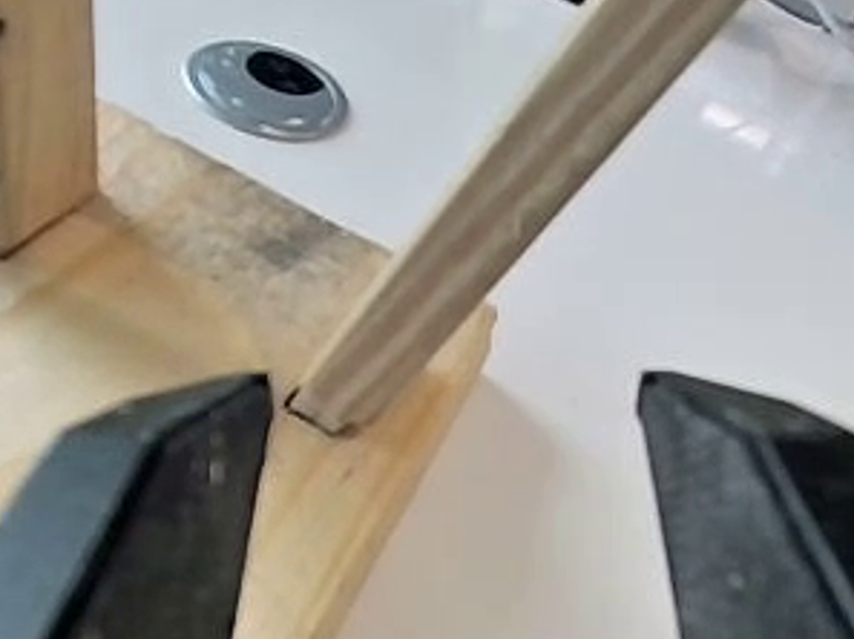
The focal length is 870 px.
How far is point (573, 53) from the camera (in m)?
0.137
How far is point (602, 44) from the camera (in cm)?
13.4
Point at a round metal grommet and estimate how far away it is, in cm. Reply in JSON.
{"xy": [254, 84], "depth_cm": 31.5}
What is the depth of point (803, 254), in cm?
37.1
